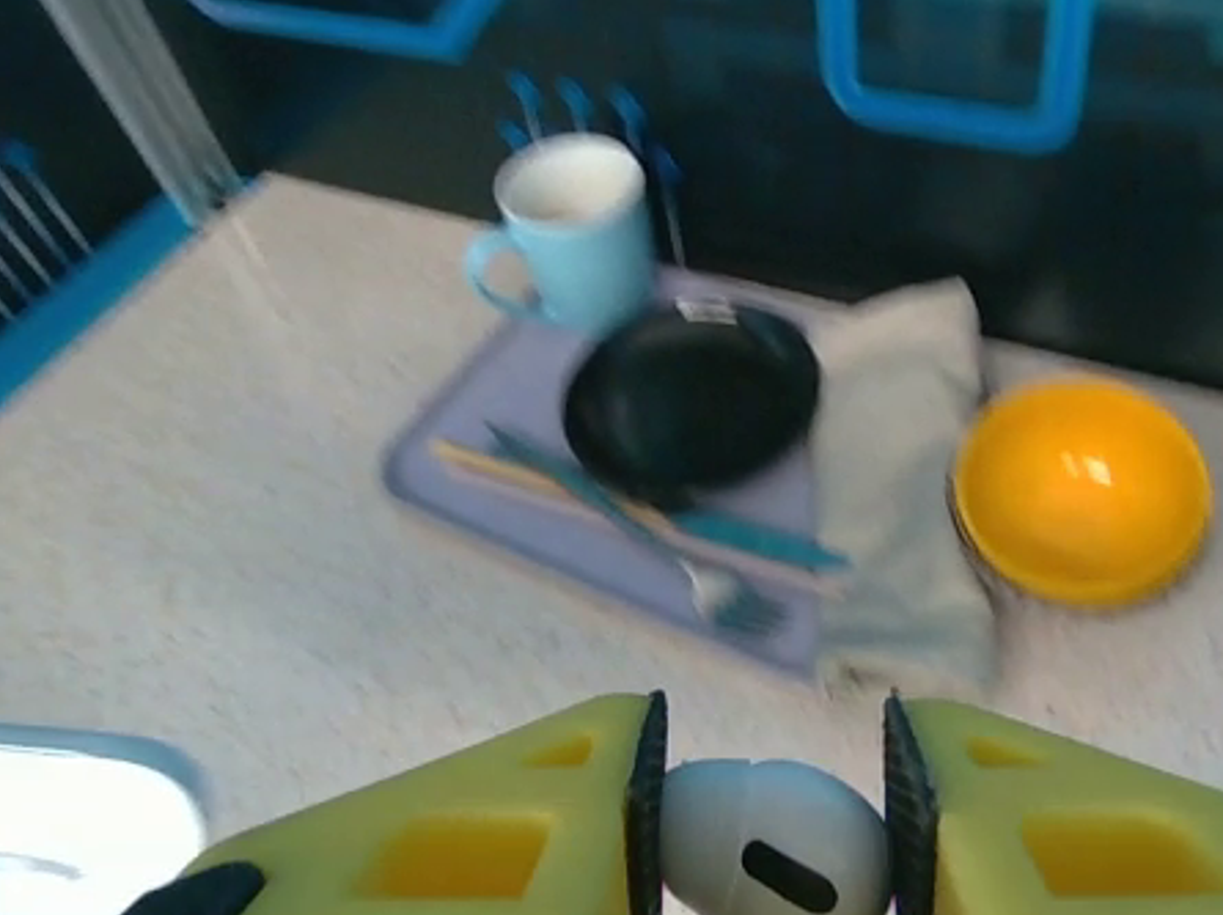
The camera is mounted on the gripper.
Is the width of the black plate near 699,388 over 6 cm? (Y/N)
Y.
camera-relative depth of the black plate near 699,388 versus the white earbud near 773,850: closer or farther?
farther
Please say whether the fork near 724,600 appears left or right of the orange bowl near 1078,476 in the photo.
left
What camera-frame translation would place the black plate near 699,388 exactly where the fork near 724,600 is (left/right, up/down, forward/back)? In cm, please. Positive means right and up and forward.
1.8, -10.2, -9.5
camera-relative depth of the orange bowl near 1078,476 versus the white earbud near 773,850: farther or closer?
farther
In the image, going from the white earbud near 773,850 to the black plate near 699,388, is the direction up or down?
up
